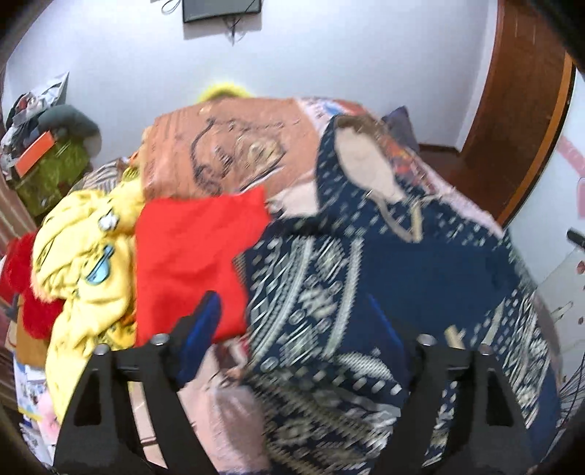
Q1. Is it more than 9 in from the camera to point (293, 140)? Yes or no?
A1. yes

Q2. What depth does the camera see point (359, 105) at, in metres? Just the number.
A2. 0.684

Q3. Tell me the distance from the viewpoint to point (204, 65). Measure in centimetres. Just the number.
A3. 87.2

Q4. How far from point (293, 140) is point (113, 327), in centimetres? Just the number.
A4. 52.4

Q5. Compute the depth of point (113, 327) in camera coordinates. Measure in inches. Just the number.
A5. 8.7

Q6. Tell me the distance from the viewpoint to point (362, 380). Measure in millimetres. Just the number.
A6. 180

